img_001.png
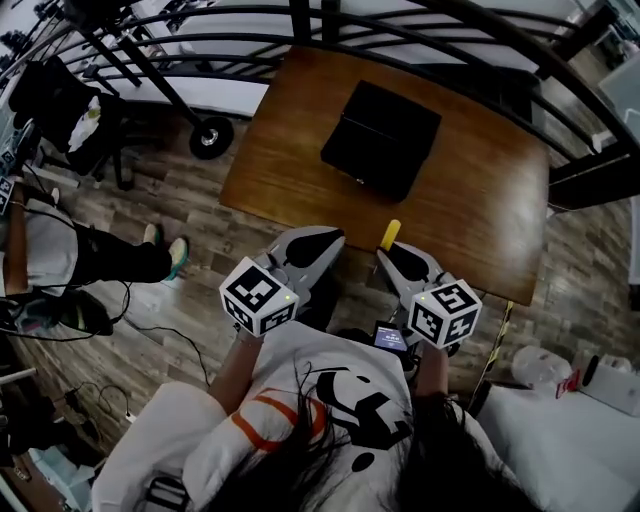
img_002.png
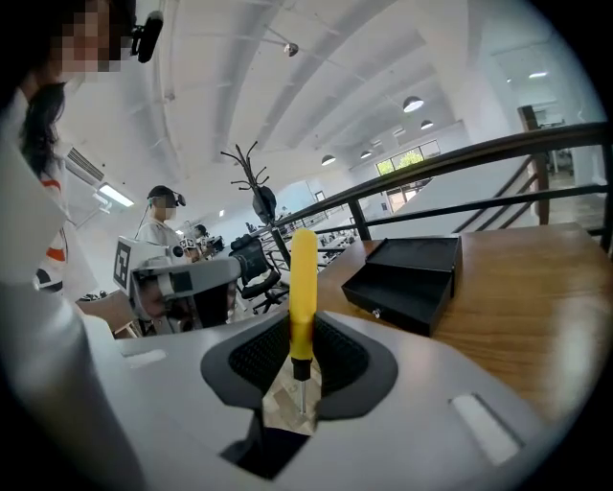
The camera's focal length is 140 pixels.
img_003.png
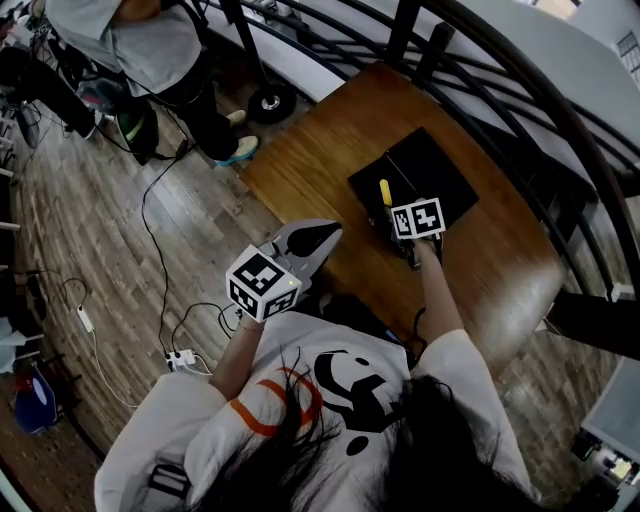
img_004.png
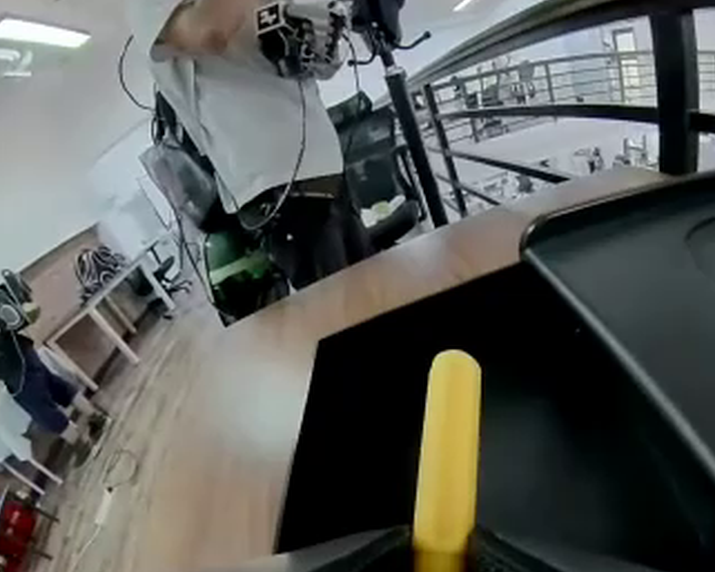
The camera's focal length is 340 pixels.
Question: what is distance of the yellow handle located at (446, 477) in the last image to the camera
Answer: Approximately 8.7 cm.

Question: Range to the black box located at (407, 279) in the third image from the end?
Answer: Approximately 31.8 cm.

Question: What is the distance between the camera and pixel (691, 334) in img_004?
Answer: Approximately 6.7 cm.

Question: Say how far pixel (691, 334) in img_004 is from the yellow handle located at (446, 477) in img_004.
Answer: Approximately 8.8 cm.

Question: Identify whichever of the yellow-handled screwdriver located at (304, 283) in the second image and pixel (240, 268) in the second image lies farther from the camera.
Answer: Pixel (240, 268) in the second image.

